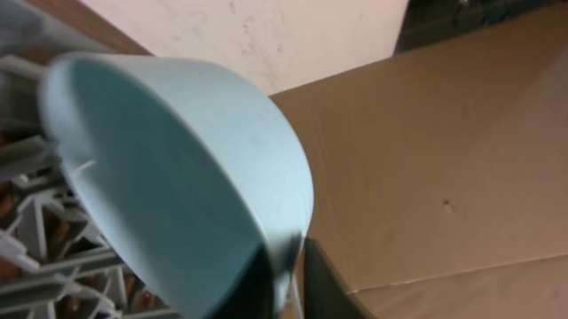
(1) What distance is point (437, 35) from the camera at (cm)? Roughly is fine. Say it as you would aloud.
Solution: fifty-three centimetres
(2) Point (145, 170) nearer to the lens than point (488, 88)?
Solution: yep
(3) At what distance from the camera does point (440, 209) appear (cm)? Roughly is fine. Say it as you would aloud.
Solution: forty-eight centimetres
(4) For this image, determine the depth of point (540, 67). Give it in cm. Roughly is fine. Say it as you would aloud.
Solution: forty-eight centimetres
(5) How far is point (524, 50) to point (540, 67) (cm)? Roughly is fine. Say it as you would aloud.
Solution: four centimetres
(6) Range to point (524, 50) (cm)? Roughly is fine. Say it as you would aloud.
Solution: forty-nine centimetres
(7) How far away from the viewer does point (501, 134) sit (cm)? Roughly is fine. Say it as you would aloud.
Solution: forty-eight centimetres
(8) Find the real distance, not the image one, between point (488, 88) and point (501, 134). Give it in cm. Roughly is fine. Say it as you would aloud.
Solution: eight centimetres
